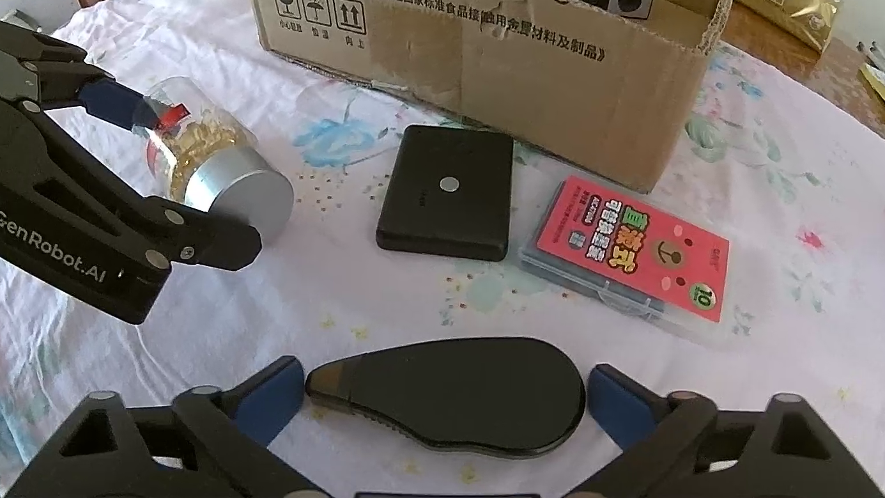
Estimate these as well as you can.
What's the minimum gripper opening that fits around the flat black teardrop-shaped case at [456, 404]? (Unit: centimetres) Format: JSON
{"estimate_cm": 3.3}
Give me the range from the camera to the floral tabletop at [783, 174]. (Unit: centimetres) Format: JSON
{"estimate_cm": 21.9}
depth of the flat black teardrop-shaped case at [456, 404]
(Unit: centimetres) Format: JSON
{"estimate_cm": 12.9}
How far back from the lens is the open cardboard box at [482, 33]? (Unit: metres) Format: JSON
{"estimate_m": 0.180}
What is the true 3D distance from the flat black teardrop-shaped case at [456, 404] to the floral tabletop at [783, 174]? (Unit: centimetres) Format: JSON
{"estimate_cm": 22.7}
